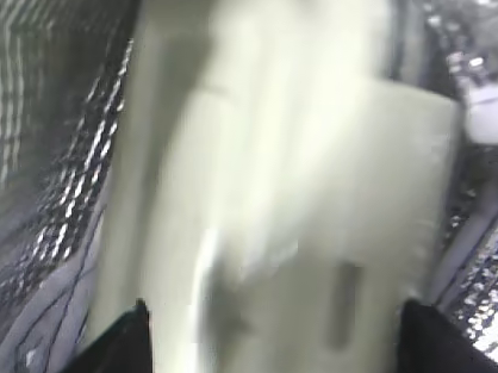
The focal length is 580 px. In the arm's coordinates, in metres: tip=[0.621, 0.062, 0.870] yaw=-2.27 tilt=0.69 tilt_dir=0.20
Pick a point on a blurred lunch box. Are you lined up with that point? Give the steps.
Blurred lunch box: pixel (268, 261)
Going straight down, the gripper lands at: (276, 348)
Offset right in the picture ~ 0.002 m
Offset up in the picture ~ 0.018 m
Picture right, in the arm's axes = (cos(yaw), sin(yaw)) = (cos(-2.27), sin(-2.27)) = (-0.644, -0.765)
Picture up, in the arm's axes = (-sin(yaw), cos(yaw)) = (0.765, -0.644)
Move = offset right * picture right + offset up * picture up = 0.002 * (-0.644, -0.765) + 0.018 * (0.765, -0.644) = (0.012, -0.013) m
Goal = tip + move = (0.621, 0.062) + (0.012, -0.013) = (0.633, 0.049) m
Length of the move = sqrt(0.012**2 + (-0.013)**2) = 0.018 m
Lined up (within 0.02 m)? 0.018 < 0.02, so yes
